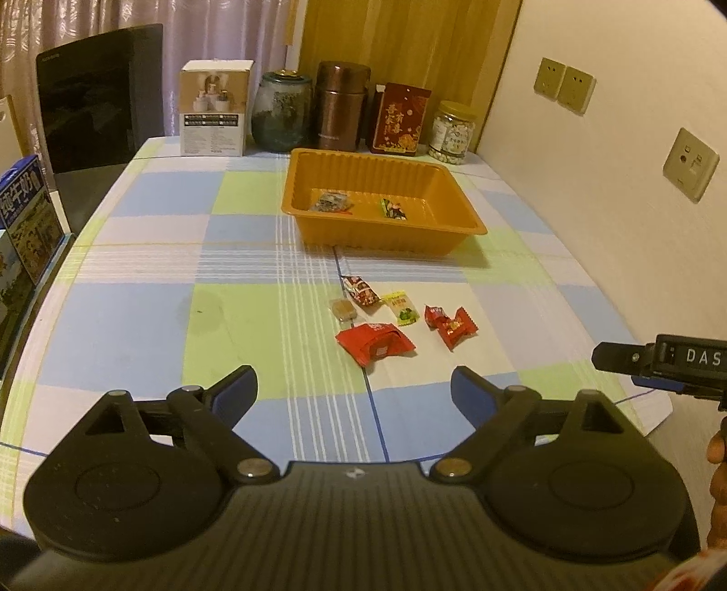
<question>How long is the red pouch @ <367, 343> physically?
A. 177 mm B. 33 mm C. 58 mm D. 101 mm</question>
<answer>C</answer>
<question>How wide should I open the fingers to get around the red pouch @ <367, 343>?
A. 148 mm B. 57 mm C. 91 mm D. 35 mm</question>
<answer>D</answer>
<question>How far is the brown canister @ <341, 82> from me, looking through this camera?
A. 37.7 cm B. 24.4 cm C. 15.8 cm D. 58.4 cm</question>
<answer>D</answer>
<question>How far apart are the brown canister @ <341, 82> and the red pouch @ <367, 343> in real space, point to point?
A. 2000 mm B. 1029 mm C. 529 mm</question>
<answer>C</answer>
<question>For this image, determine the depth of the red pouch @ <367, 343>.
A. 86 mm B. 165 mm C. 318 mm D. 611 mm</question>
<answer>C</answer>
